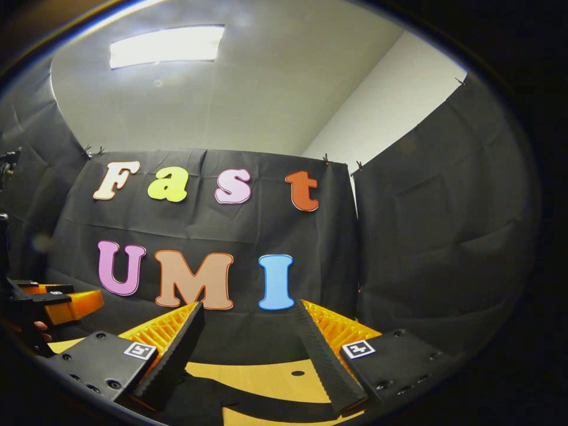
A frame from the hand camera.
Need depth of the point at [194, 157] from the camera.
about 1050 mm
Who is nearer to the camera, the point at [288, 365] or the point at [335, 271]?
the point at [288, 365]
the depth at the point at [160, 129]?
about 1914 mm
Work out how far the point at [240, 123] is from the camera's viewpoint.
about 2153 mm
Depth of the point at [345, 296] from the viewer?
about 874 mm
